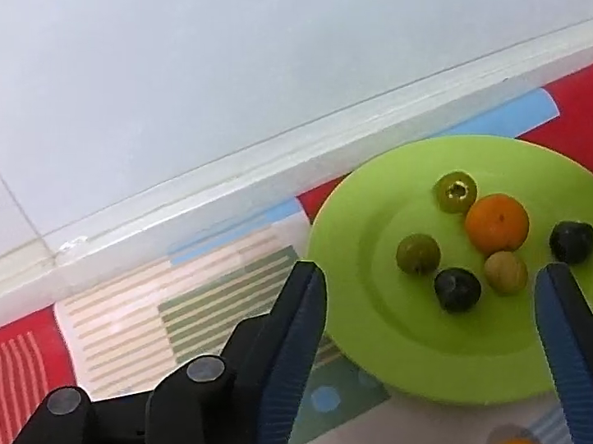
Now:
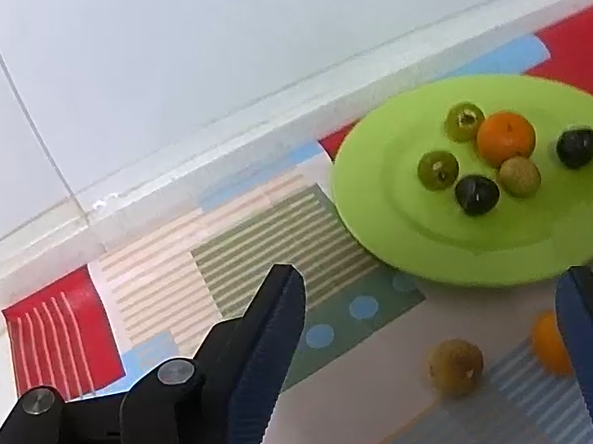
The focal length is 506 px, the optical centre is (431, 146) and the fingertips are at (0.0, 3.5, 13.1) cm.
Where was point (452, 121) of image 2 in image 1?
[442, 189]
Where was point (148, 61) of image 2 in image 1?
[116, 109]
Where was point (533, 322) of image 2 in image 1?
out of view
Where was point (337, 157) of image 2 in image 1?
[317, 218]
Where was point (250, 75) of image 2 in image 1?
[227, 126]
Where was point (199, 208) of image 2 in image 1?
[168, 260]
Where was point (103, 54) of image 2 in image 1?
[68, 100]
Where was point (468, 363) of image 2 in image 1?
out of view
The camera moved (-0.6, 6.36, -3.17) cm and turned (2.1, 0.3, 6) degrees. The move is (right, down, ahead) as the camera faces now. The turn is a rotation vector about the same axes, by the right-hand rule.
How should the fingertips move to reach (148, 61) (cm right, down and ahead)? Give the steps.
Match in image 1: (116, 109)
Lens distortion: too large to triangulate
Depth by eye ≈ 29.4 cm
Right of the camera ≈ -18.7 cm
Down from the camera ≈ -5.6 cm
From the fingertips = (right, down, depth) − fingertips = (-18.7, -5.6, 29.4) − (0.0, 3.5, 13.1) = (-18.7, -9.1, 16.3) cm
Is that point where the fingertips would close? no
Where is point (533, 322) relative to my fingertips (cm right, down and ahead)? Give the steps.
Match in image 1: out of view, so can't triangulate
Depth by eye ≈ 26.4 cm
Right of the camera ≈ 5.7 cm
Down from the camera ≈ 9.7 cm
From the fingertips = (right, down, depth) − fingertips = (5.7, 9.7, 26.4) − (0.0, 3.5, 13.1) = (5.7, 6.2, 13.3) cm
Is that point where the fingertips would close? no
